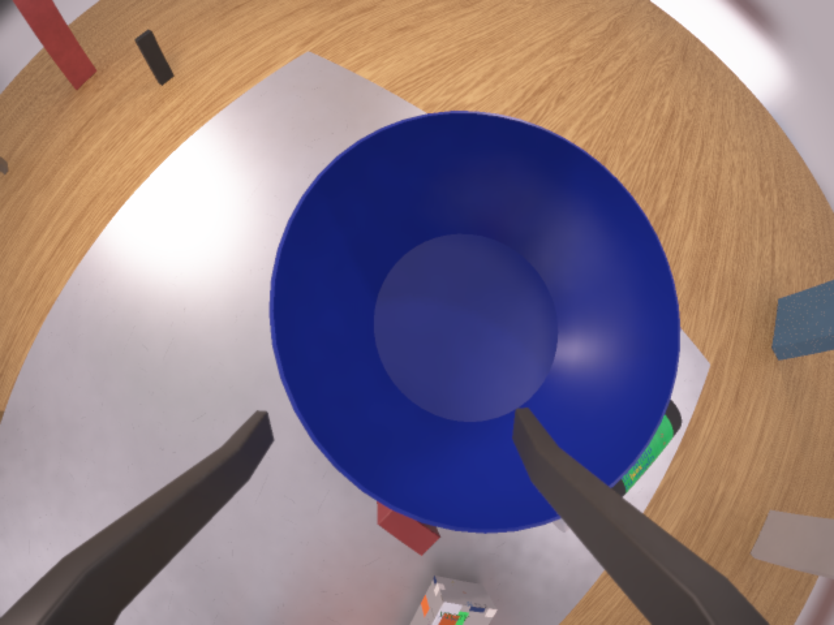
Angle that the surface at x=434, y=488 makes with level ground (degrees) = 65
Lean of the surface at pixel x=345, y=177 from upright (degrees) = 17
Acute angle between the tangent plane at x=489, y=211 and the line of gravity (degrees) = 38
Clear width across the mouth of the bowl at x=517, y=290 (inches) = 10.0
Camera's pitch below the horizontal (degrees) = 76
